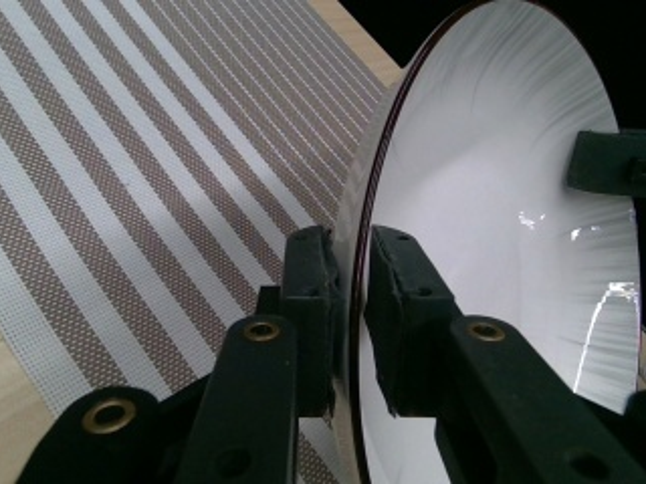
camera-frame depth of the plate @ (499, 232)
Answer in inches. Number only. 7.1
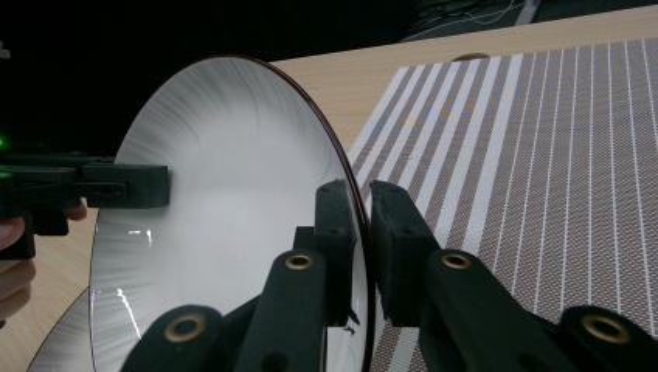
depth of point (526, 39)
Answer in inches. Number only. 15.8
